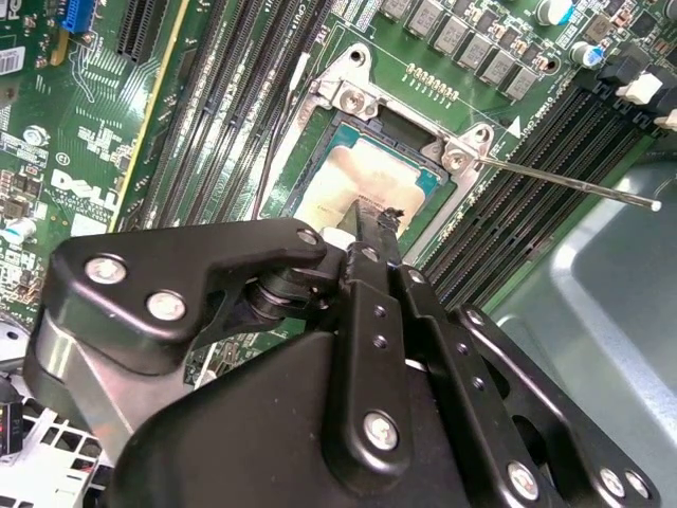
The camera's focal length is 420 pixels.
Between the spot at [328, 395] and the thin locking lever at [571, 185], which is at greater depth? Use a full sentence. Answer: Of the pair the spot at [328, 395] and the thin locking lever at [571, 185], the one farther out is the thin locking lever at [571, 185].
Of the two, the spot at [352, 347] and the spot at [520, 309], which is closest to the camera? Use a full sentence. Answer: Looking at the spot at [352, 347] and the spot at [520, 309], the camera sits closer to the spot at [352, 347].
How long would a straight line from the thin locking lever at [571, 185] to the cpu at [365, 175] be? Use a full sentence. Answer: The direct distance between the thin locking lever at [571, 185] and the cpu at [365, 175] works out to 71 mm.
